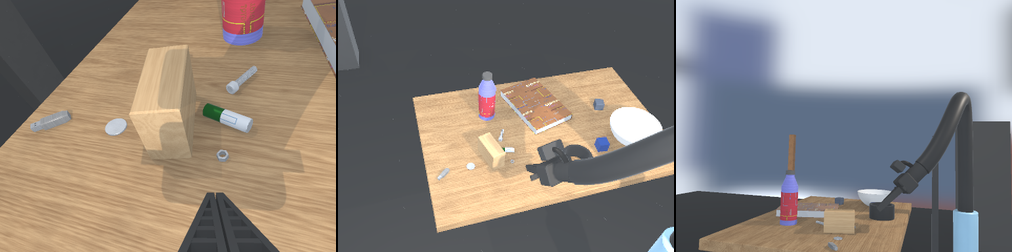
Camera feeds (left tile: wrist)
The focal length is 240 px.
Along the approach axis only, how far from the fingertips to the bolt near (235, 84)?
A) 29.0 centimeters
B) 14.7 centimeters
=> B) 14.7 centimeters
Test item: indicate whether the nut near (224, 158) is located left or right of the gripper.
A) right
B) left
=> A) right
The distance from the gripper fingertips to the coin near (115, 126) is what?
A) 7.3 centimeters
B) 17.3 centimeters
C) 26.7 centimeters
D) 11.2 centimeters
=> B) 17.3 centimeters
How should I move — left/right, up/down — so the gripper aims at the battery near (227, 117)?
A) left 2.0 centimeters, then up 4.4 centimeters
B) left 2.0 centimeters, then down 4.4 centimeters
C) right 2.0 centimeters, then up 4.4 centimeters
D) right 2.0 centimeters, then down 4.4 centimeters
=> C) right 2.0 centimeters, then up 4.4 centimeters
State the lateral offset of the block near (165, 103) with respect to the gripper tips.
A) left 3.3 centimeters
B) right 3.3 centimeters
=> A) left 3.3 centimeters
